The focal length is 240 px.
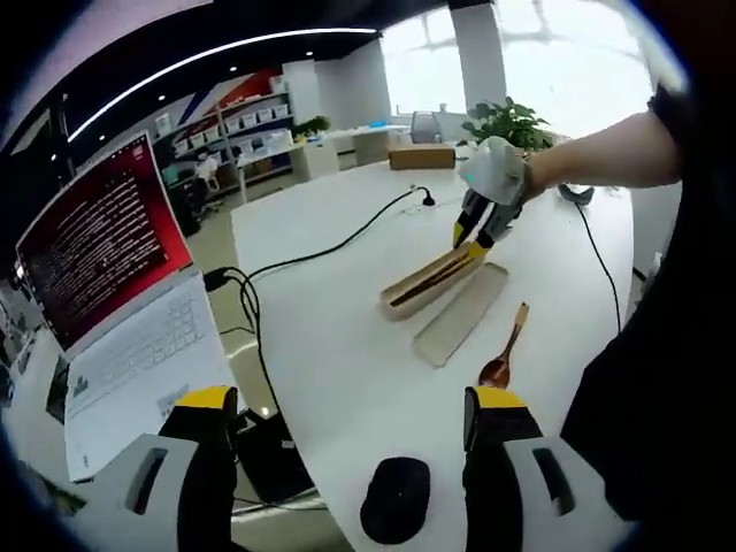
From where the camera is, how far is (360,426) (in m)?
0.240

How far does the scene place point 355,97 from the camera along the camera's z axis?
12.132ft

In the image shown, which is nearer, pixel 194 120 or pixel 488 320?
pixel 488 320

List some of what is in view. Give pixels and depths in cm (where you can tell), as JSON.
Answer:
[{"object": "tray", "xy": [414, 297], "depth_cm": 37.4}, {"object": "black mouse", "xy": [397, 500]}, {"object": "black cable", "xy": [334, 248]}, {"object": "plant", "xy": [506, 121], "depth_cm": 71.6}, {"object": "white laptop", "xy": [127, 345]}, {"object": "cardboard box", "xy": [421, 158], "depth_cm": 92.8}]

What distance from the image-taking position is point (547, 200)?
0.619 meters

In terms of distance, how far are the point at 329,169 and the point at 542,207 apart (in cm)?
283.5

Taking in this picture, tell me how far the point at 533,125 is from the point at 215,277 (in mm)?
1174

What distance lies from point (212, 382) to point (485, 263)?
1.514 ft

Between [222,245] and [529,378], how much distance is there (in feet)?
9.021

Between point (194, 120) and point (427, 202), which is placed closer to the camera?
point (427, 202)

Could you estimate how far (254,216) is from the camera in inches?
31.80

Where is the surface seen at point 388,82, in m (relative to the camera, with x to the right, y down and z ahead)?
(0.481, -3.445, 3.210)

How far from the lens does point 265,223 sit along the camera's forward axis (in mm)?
728

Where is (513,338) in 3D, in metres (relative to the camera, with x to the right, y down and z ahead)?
(0.215, 0.084, 0.286)

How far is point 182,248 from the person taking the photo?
291 millimetres

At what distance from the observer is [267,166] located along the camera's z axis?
3.738m

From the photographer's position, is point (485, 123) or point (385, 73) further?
point (385, 73)

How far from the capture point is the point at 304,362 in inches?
12.57
